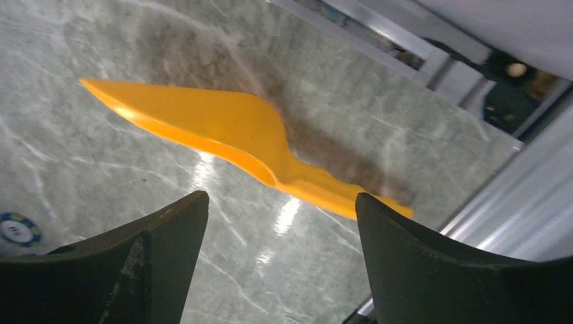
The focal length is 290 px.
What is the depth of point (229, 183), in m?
0.237
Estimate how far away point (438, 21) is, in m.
0.186
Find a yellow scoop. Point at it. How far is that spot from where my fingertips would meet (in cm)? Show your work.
Where the fingertips would meet: pixel (280, 197), depth: about 14.9 cm
Yellow scoop: pixel (226, 123), depth: about 15.4 cm
Ahead = object depth - fingertip depth = 15.4 - 14.9 = 0.5 cm
Right of the fingertips: about -2.9 cm
Down from the fingertips: about -3.8 cm
Straight-line distance = sqrt(ahead^2 + right^2 + down^2) = sqrt(0.5^2 + (-2.9)^2 + (-3.8)^2) = 4.8 cm
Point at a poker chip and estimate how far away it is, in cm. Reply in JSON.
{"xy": [20, 232], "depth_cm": 27.4}
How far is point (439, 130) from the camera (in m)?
0.208
